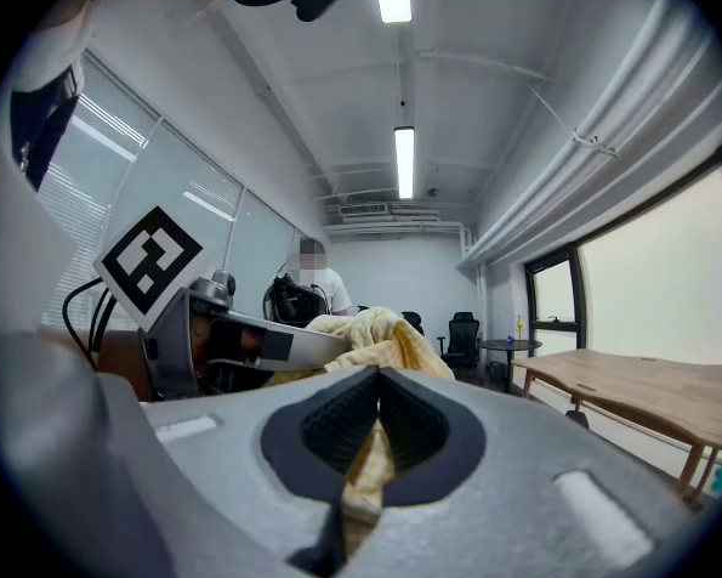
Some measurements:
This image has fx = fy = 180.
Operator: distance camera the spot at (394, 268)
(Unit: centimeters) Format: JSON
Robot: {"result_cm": 390.2}
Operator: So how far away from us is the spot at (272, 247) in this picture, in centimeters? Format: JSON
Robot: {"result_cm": 249.1}
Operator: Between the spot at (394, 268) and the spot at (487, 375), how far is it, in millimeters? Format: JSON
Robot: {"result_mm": 2831}
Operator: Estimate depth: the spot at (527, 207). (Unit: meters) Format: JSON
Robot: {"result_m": 1.263}
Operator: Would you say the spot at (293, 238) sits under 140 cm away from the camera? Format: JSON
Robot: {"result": false}
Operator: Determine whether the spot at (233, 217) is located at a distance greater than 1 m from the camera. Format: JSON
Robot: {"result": true}
